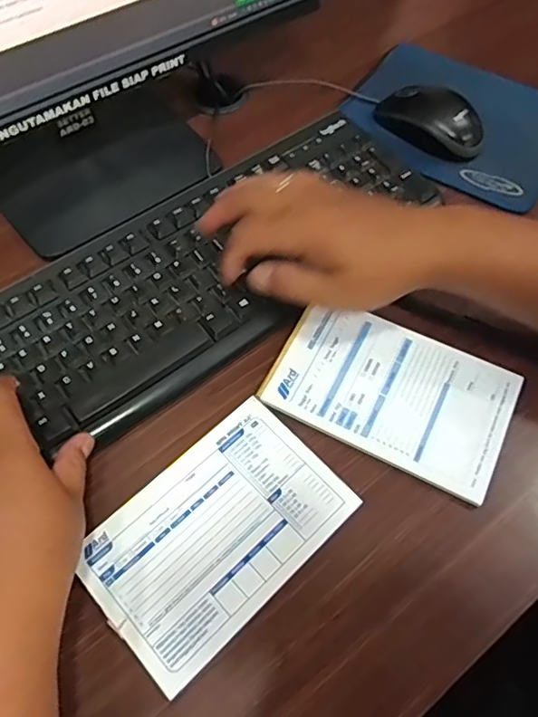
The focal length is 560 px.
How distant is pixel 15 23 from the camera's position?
15.33 inches

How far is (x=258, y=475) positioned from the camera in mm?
383

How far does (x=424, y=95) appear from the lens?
535 mm

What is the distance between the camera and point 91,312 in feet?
1.396

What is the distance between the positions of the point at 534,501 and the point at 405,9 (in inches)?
26.48

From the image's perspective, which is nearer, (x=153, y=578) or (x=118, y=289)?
(x=153, y=578)

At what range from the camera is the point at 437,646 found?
32.8 centimetres

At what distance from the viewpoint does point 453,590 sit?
34.2cm

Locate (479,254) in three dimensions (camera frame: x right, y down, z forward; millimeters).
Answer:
(133, -65, 354)

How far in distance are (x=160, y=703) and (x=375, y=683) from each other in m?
0.123

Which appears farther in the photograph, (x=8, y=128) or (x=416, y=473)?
(x=8, y=128)

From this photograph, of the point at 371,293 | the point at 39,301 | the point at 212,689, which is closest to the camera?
the point at 212,689

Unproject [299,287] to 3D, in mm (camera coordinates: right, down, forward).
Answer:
(20, -47, 371)

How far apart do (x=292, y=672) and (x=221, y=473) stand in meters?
0.127

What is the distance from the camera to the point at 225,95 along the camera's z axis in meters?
0.606

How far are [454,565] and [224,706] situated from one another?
15.9 cm

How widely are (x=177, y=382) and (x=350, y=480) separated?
0.464 feet

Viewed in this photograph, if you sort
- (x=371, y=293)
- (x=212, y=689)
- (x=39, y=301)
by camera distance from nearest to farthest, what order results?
(x=212, y=689), (x=371, y=293), (x=39, y=301)

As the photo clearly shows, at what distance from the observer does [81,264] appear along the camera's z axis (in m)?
0.447

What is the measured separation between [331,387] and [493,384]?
0.388 feet

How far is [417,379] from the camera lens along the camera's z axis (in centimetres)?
41.4

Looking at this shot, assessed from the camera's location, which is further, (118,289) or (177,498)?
(118,289)

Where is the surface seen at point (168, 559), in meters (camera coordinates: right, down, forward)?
(-0.064, 0.127, 0.357)
